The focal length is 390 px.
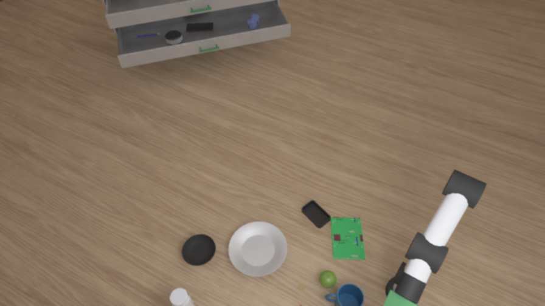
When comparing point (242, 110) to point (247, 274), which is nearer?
point (247, 274)

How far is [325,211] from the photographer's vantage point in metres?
1.56

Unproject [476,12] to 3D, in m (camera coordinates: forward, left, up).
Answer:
(2.440, -1.277, 0.881)

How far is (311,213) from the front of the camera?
1.57 metres

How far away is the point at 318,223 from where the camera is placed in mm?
1543

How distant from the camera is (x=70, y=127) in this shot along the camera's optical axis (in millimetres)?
1898

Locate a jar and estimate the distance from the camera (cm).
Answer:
[180,298], 123.4 cm

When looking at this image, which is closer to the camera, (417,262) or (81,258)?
(417,262)

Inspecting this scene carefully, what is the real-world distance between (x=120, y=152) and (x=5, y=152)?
53.9 centimetres

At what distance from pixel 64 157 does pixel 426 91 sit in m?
1.79

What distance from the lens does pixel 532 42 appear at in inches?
88.12

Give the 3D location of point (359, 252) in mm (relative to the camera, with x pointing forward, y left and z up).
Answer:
(1455, -326, -371)

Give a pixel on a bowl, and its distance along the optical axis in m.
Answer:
(198,249), 1.483 m

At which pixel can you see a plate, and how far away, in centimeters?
(257, 249), 148.0 centimeters

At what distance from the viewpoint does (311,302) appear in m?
1.36

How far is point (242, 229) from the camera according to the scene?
1514 mm

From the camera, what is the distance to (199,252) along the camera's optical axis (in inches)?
58.14

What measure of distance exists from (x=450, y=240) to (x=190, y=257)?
989 millimetres

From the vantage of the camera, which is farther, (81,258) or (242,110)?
(242,110)

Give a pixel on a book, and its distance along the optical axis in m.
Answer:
(347, 238), 1.489 m

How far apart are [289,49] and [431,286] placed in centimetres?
145.3
